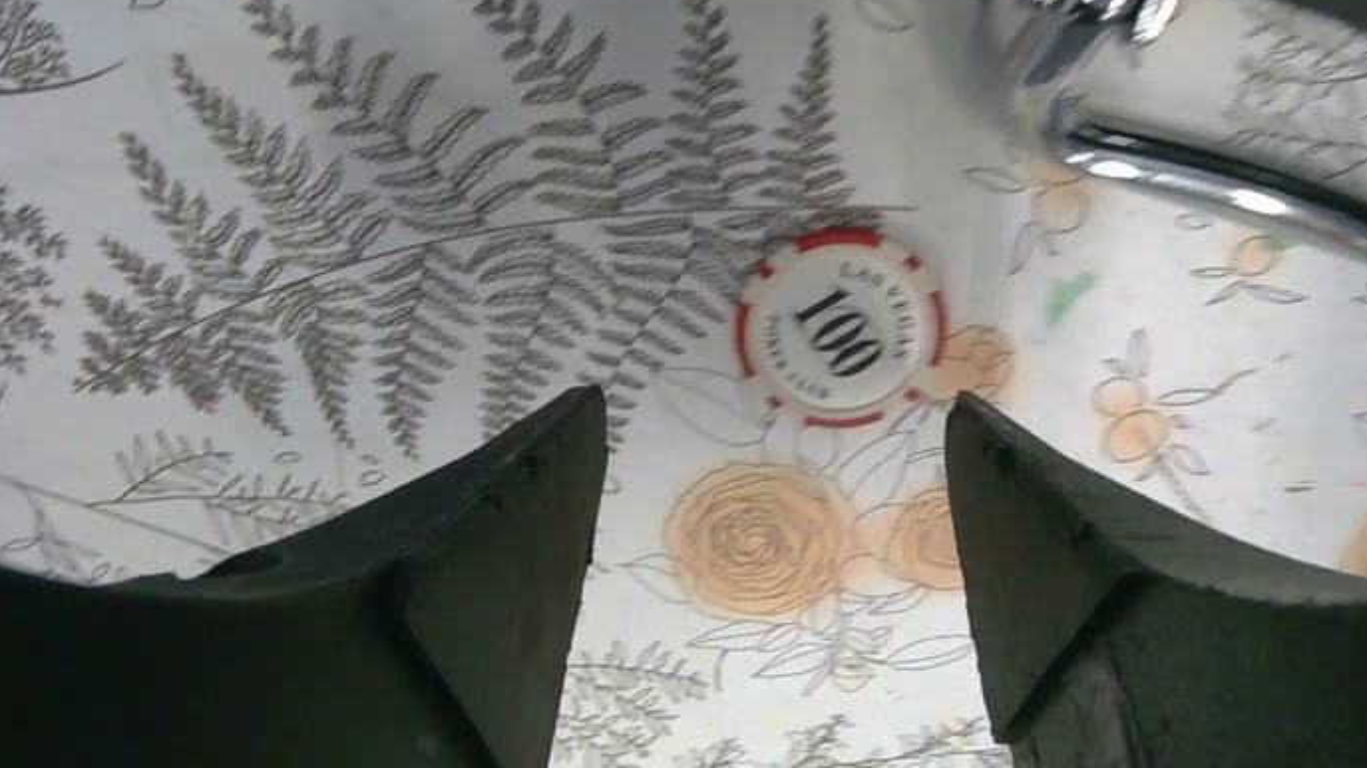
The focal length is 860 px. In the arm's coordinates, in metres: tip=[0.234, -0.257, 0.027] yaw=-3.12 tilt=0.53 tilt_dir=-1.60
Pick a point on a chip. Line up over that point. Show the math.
Chip: at (842, 305)
Spot straight below the gripper: (765, 364)
Offset right in the picture ≈ 0.015 m
Offset up in the picture ≈ 0.012 m
Picture right, in the arm's axes = (cos(yaw), sin(yaw)) = (cos(-3.12), sin(-3.12)) = (-1.000, -0.022)
Picture up, in the arm's axes = (-sin(yaw), cos(yaw)) = (0.022, -1.000)
Move = offset right × picture right + offset up × picture up = 0.015 × (-1.000, -0.022) + 0.012 × (0.022, -1.000) = (-0.015, -0.012) m
New position = tip + move = (0.234, -0.257) + (-0.015, -0.012) = (0.219, -0.269) m
Length of the move = √((-0.015)² + (-0.012)²) = 0.019 m
Lined up to begin with (within 0.02 m)? 0.019 < 0.02, so yes
